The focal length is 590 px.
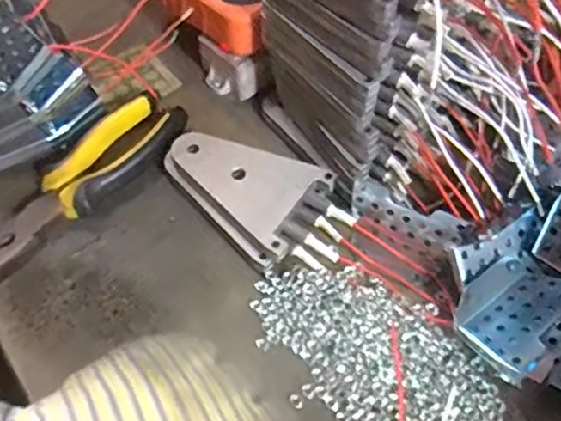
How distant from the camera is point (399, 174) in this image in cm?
35.4

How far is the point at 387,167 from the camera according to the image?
0.358m

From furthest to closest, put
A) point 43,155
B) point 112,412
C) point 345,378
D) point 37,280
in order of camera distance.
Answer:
point 43,155, point 37,280, point 345,378, point 112,412

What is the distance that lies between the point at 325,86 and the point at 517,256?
5.72 inches

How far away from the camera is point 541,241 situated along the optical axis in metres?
0.331

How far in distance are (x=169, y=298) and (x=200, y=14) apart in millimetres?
191

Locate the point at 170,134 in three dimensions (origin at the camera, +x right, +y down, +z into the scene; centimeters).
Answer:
(-7.2, -5.0, 38.7)

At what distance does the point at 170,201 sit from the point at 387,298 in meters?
0.147

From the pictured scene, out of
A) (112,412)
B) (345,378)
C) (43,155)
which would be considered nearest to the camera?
(112,412)

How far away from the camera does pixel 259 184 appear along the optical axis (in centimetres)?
35.9

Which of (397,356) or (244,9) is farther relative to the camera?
(244,9)

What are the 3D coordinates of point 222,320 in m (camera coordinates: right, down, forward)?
(-0.033, 0.061, 0.329)

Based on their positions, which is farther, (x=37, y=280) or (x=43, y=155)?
(x=43, y=155)

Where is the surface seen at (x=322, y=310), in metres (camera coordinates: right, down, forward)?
(0.023, 0.056, 0.330)

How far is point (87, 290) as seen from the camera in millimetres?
342

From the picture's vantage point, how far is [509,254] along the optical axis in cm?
33.3

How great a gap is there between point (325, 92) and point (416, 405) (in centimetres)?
17.6

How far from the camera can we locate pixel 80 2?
477 mm

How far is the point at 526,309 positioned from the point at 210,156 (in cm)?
20.2

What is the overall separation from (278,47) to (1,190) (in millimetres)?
201

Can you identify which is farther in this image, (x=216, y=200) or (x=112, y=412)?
(x=216, y=200)

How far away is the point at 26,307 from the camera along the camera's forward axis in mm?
335

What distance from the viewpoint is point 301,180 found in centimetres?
35.9
